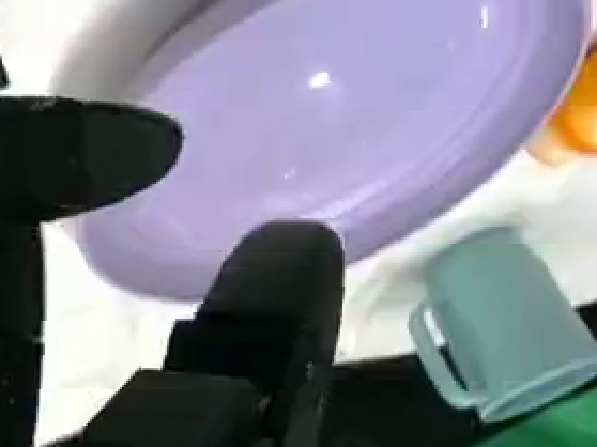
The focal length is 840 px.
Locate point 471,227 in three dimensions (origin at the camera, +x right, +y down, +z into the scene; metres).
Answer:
(0.098, 0.004, 0.503)

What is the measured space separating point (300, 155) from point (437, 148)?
0.216ft

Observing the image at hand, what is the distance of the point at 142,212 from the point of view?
324 millimetres

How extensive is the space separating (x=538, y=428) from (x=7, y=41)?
0.993 metres

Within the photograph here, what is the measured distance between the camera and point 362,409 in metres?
1.001

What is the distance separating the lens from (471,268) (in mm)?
503

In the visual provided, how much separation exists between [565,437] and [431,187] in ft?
2.705

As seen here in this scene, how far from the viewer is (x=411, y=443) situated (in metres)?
1.006

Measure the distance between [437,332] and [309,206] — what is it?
174 millimetres

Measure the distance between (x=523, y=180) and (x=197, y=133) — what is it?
9.17 inches

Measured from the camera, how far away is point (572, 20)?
307mm

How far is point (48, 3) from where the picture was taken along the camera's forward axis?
231 mm

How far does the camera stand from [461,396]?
0.475 meters

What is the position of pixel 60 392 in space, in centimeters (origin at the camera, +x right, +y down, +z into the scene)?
(-13.4, 9.5, 45.6)

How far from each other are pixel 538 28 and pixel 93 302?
0.219 meters

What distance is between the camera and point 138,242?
32.9 cm

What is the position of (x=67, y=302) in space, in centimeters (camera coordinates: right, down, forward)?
(-10.6, 3.6, 37.7)

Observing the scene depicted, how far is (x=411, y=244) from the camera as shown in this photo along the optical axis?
19.21 inches
